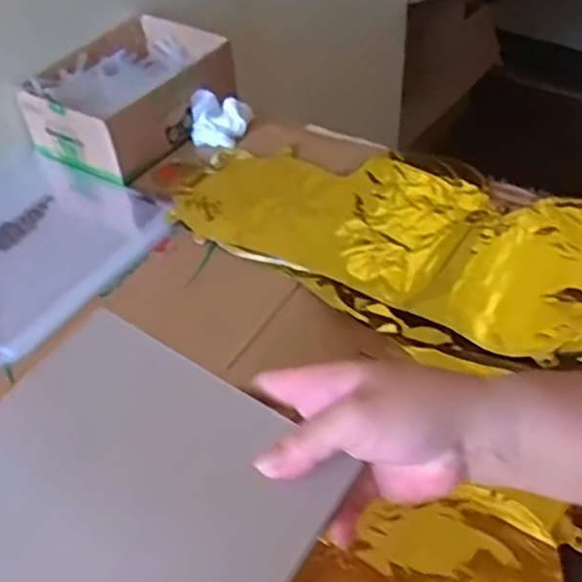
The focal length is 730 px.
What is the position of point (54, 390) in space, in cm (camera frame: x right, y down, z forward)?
(-13.9, 5.8, 42.6)

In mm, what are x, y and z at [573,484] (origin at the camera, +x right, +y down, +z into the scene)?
(137, 94, 349)

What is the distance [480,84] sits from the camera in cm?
194.3

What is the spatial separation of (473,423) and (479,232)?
31.3 centimetres

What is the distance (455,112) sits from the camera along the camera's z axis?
197.8cm

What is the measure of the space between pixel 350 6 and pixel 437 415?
1.14m

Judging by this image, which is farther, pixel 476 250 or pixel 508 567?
pixel 476 250

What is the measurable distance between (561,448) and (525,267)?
0.27 meters

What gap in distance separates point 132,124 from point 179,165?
0.06 meters

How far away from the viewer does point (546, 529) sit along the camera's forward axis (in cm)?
44.8

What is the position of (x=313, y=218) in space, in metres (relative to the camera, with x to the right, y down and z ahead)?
(0.019, -0.063, 0.641)

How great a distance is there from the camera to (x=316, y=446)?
1.113 ft

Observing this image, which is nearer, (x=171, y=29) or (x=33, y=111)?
(x=33, y=111)

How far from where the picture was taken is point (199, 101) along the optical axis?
750 millimetres

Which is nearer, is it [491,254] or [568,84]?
[491,254]

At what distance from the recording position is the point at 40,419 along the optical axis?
423 mm

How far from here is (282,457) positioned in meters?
0.34

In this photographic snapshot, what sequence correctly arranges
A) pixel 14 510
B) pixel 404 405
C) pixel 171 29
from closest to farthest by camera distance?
pixel 404 405, pixel 14 510, pixel 171 29

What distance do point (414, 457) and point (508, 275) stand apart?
288 millimetres

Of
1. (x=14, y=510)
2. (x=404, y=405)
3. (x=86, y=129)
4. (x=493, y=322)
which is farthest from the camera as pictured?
(x=86, y=129)

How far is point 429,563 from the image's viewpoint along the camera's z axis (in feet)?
1.45

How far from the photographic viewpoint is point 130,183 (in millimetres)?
717

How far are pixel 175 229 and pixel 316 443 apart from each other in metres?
0.36
